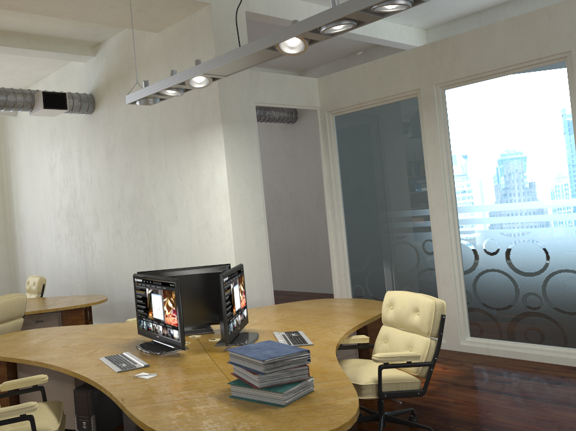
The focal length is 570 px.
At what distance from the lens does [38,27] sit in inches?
277

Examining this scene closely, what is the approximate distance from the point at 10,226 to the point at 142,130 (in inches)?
204

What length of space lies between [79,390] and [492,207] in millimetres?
4567

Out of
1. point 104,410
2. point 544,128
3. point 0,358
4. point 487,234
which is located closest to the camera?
point 0,358

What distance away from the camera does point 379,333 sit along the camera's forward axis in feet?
15.4

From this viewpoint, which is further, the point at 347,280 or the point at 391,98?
the point at 347,280

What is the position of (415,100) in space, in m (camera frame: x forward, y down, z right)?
(6.98, -1.33, 1.43)

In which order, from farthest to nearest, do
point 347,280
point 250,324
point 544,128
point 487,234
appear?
point 347,280 > point 487,234 > point 544,128 > point 250,324

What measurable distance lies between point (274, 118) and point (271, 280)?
5.17 metres

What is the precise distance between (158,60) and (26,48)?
78.4 inches

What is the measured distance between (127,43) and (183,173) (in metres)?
2.17

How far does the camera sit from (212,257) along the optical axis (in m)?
6.70

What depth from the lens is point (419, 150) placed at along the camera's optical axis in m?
6.99

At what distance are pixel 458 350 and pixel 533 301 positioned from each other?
0.96 metres

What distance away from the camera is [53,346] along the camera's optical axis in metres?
4.50

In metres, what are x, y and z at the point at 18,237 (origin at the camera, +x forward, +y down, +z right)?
(10.60, 0.45, -5.32)

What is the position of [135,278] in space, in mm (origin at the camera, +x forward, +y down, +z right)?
(4530, 519, -1232)

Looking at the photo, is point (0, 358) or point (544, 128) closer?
point (0, 358)

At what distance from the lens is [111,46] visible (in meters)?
7.86

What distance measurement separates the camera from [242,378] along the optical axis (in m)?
3.12

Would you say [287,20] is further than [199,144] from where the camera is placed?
Yes

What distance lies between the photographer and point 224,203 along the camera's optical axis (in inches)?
256

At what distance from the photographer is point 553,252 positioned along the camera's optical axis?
20.3 feet
